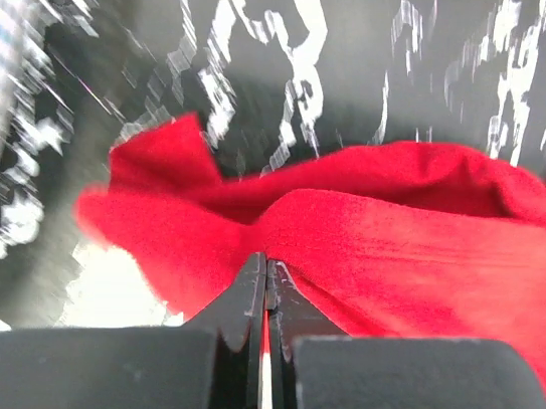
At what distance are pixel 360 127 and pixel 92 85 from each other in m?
0.157

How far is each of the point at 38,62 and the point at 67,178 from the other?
0.065 metres

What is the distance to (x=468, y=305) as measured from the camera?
24.9cm

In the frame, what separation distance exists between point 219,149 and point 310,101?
60 mm

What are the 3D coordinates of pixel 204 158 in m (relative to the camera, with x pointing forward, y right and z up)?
(0.226, -0.039, 0.026)

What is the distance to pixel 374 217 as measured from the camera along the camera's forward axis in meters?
0.222

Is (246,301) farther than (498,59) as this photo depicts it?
No

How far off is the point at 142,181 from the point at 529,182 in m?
0.235

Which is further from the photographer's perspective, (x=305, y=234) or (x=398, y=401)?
(x=305, y=234)

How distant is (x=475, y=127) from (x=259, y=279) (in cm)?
19.7

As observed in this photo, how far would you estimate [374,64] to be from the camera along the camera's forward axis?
0.234m

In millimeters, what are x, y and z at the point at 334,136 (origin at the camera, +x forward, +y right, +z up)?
(237, 37, 41)

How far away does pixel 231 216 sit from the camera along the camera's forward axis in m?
0.229

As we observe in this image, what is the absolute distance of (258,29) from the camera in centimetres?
22.5

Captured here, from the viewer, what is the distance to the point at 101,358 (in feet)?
0.104

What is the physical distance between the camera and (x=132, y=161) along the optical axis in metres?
0.220

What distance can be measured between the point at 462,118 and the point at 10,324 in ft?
1.001

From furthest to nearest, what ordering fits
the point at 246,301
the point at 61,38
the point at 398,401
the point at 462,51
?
the point at 462,51
the point at 61,38
the point at 246,301
the point at 398,401

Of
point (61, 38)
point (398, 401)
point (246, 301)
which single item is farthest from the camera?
point (61, 38)

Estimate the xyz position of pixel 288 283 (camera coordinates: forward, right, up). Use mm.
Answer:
(111, 4, -23)

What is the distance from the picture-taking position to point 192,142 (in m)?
0.224

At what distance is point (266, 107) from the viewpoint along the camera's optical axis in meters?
0.231

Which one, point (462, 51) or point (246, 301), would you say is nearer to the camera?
point (246, 301)
